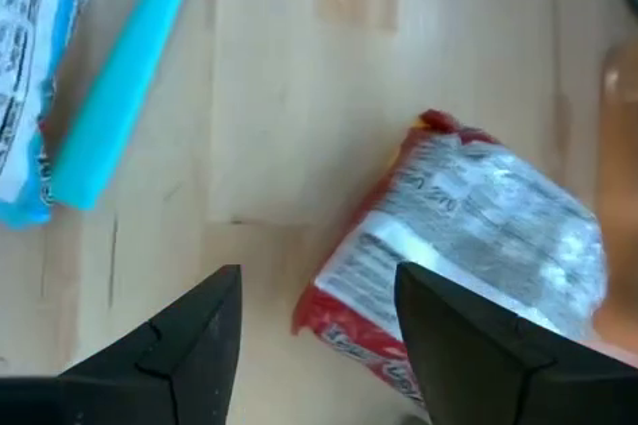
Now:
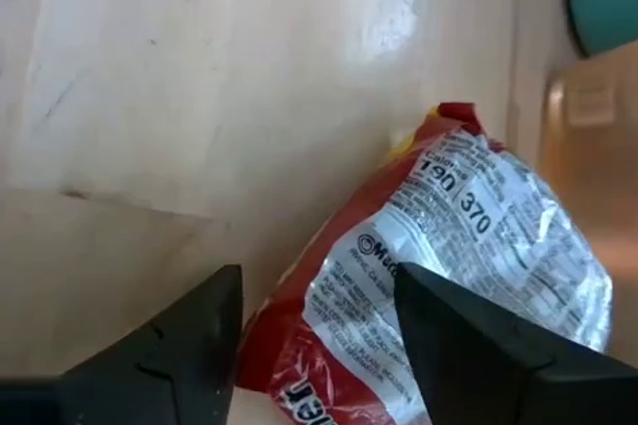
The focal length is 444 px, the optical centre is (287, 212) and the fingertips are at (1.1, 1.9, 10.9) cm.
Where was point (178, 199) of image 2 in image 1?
[289, 218]
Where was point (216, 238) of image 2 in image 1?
[313, 238]
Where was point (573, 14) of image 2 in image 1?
out of view
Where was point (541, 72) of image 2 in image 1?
[597, 56]
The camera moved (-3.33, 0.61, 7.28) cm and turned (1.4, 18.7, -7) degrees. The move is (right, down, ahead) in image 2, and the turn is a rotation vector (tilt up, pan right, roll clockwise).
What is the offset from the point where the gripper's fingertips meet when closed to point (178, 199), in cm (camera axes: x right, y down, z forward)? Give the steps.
In image 1: (289, 218)
Lens distortion: small
Without the rotation = (289, 218) rotated by (-1.4, -18.7, 7) degrees = (138, 221)
Disparity in x = 138 - 178 = -40 px
Pixels from centre = 138 - 287 = -149 px
Depth = (focal length * move right - pixels from centre * move ahead) / disparity = (444 * (-3.33) - (-149) * 7.28) / (-40) = (-1478.52 - (-1084.72)) / (-40) = -393.8 / (-40) = 9.8 cm
Right of the camera = (x - centre x) * depth / focal length = (178 - 287) * 9.8 / 444 = -2.4 cm
Down from the camera = (y - centre y) * depth / focal length = (199 - 212) * 9.8 / 444 = -0.3 cm
From the fingertips = (right, down, depth) - fingertips = (-2.4, -0.3, 9.8) - (1.1, 1.9, 10.9) = (-3.5, -2.2, -1.1) cm
Would closing now pinch that exact spot? no
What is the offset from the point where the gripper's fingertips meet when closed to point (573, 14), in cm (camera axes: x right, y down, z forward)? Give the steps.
In image 1: out of view, so can't triangulate
Depth ~ 23.9 cm
Right of the camera ~ 15.7 cm
Down from the camera ~ -10.9 cm
From the fingertips = (right, down, depth) - fingertips = (15.7, -10.9, 23.9) - (1.1, 1.9, 10.9) = (14.6, -12.8, 13.0) cm
Would closing now pinch that exact spot? no
